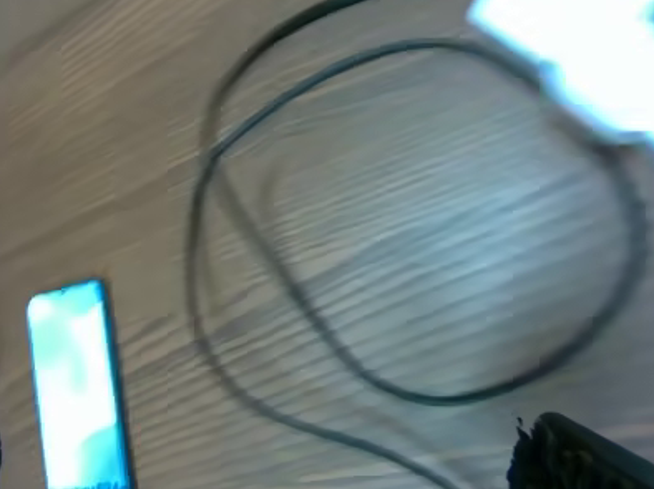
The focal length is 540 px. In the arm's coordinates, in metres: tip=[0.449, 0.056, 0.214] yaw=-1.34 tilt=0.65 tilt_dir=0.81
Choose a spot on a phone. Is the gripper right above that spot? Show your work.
Phone: at (92, 486)
Going straight down, the gripper lands at: (425, 342)
Offset right in the image ≈ -0.225 m
Offset up in the image ≈ -0.106 m
Image right, in the arm's axes = (cos(yaw), sin(yaw)) = (cos(-1.34), sin(-1.34)) = (0.229, -0.973)
Image up, in the arm's axes = (-sin(yaw), cos(yaw)) = (0.973, 0.229)
Move = offset right × image right + offset up × image up = -0.225 × (0.229, -0.973) + (-0.106) × (0.973, 0.229) = (-0.155, 0.195) m
Target = tip + move = (0.449, 0.056) + (-0.155, 0.195) = (0.294, 0.251) m
Length of the move = √((-0.155)² + 0.195²) = 0.249 m
Lined up (within 0.02 m)? 0.249 ≥ 0.02, so no
